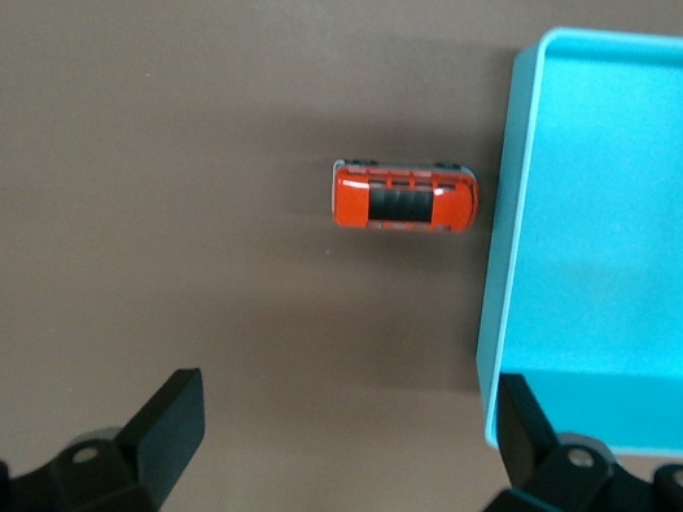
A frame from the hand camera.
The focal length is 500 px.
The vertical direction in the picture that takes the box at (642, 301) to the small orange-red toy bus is up.
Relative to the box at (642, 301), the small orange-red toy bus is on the left in the image.
